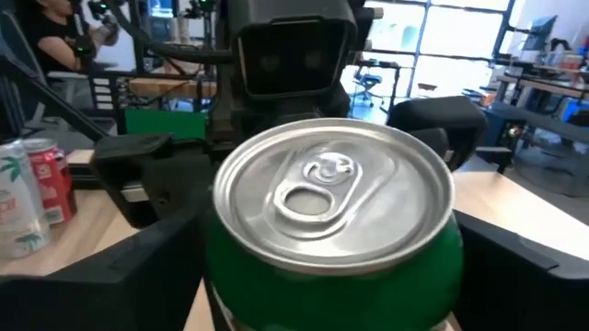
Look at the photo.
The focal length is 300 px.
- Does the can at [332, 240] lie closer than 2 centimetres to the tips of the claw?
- No
